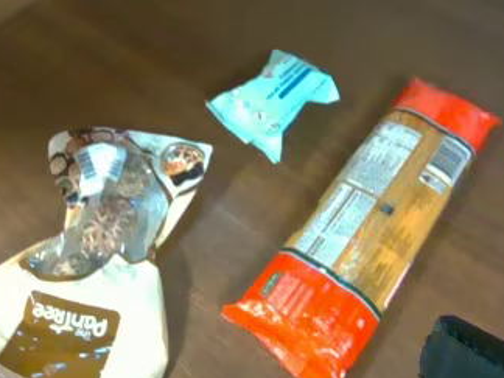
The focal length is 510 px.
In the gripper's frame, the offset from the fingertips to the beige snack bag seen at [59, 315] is 8.5 cm to the left, 17.7 cm down and 20.3 cm forward.
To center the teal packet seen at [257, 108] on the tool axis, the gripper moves 6.7 cm to the right and 7.5 cm down.
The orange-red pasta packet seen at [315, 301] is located 28.2 cm from the end effector's fingertips.
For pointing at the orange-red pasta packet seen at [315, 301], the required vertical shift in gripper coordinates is down.
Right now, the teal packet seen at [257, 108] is 36.4 cm from the gripper tips.
